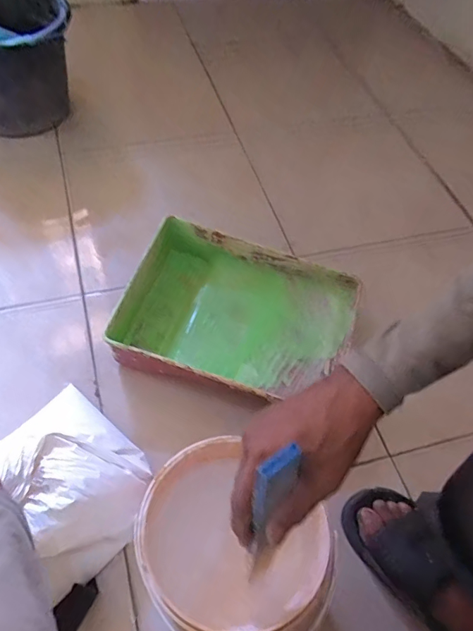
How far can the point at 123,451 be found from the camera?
595mm

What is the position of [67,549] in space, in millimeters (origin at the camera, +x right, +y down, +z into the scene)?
(-195, 270, 489)

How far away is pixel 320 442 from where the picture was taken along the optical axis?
1.013ft

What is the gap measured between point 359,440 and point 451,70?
1.226 metres

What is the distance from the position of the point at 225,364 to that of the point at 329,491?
0.395 meters

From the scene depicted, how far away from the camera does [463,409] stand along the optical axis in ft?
2.315

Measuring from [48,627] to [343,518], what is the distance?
42.9cm

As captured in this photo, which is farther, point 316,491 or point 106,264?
point 106,264

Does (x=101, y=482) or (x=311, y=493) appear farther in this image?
(x=101, y=482)

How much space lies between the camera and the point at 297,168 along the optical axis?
1549 mm

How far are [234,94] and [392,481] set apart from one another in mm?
1224

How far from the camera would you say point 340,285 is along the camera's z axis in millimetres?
783

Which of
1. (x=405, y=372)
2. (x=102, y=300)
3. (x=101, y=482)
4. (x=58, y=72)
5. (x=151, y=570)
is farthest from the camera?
(x=58, y=72)

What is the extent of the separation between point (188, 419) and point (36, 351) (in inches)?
11.02

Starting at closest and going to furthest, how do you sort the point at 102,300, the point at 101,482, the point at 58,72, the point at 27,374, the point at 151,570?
1. the point at 151,570
2. the point at 101,482
3. the point at 27,374
4. the point at 102,300
5. the point at 58,72

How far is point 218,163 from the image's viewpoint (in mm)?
1054

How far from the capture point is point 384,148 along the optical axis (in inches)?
51.31

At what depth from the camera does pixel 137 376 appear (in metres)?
0.696

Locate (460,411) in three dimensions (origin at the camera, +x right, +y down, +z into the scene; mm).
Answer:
(345, 150, 706)

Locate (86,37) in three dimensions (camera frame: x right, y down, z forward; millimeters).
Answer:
(-481, -879, 1487)

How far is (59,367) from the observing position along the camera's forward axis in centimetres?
70.8

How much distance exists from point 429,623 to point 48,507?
473 millimetres
